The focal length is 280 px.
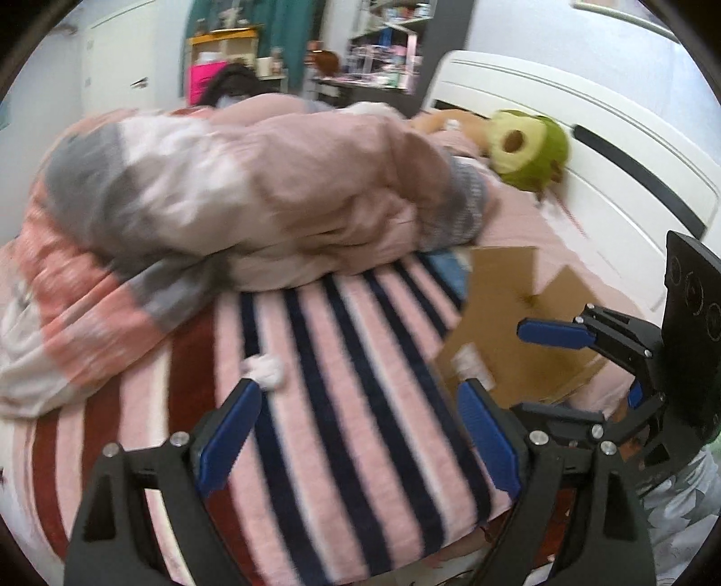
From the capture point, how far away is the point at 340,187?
34.8 centimetres

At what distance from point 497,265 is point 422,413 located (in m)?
0.201

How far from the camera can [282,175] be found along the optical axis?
303 mm

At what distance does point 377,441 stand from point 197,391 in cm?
22.1

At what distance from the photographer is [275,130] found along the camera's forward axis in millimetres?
300

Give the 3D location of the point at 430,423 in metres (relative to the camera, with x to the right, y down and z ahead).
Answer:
(0.086, 0.144, 0.307)

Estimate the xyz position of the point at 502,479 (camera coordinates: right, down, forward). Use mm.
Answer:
(45, 55, 66)

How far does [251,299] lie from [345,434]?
0.246 meters

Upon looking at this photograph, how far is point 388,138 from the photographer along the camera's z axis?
36.4 cm

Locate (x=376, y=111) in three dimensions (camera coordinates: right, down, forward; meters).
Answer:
(0.035, -0.407, 0.476)

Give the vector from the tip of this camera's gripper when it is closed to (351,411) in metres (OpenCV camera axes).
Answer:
(-0.010, 0.090, 0.178)

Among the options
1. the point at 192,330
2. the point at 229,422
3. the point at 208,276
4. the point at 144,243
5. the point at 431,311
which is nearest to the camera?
the point at 229,422

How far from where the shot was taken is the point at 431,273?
51.1 cm

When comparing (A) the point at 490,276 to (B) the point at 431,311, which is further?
(B) the point at 431,311

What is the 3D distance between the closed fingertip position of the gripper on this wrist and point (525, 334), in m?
0.123

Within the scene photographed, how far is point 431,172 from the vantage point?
1.412ft

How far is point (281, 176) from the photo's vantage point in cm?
30.3

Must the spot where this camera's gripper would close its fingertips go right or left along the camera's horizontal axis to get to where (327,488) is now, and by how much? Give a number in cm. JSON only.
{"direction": "left", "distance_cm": 3.3}

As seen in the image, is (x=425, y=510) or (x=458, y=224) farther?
(x=458, y=224)

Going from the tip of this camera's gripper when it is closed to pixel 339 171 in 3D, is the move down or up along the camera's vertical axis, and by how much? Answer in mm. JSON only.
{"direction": "up", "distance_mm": 212}

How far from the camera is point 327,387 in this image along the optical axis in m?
0.325

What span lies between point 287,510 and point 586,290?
44.1 centimetres

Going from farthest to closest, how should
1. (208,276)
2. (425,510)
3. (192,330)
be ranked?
(208,276) → (192,330) → (425,510)

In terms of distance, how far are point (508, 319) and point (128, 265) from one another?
49.6 centimetres

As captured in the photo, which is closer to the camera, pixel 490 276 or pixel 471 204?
pixel 490 276

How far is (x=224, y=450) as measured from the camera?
0.246ft

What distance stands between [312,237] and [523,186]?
63.0 centimetres
